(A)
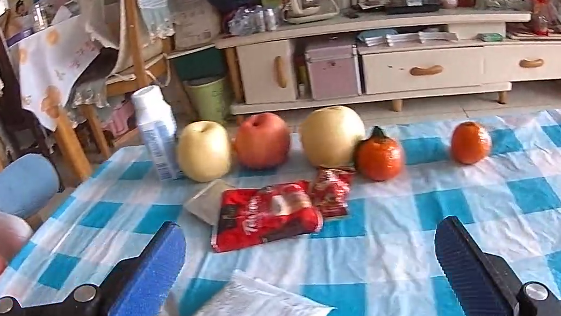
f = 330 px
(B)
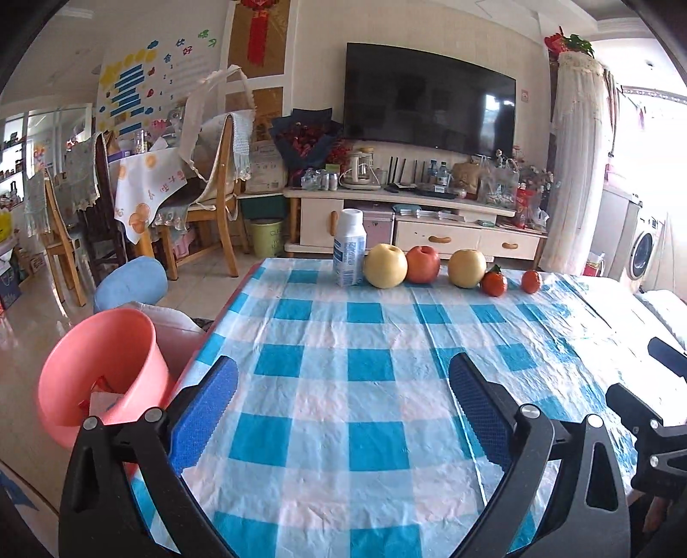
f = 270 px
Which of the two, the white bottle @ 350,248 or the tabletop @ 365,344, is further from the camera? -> the white bottle
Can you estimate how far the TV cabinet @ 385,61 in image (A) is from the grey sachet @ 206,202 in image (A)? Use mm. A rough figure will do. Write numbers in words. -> one thousand one hundred forty-nine millimetres
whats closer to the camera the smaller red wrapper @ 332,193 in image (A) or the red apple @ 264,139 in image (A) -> the smaller red wrapper
